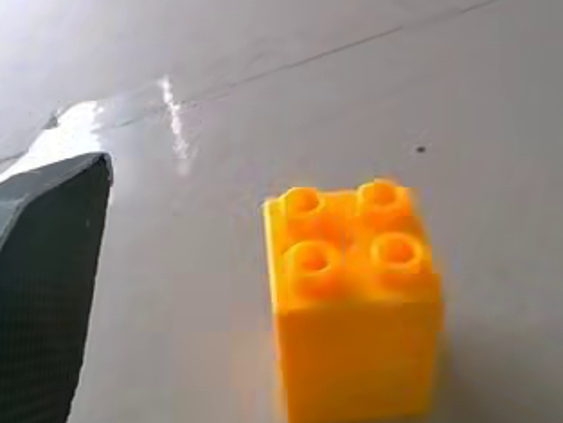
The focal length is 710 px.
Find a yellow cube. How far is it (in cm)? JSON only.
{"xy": [357, 303], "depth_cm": 12.2}
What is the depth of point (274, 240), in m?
0.136
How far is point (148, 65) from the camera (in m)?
0.274
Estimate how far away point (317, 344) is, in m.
0.126
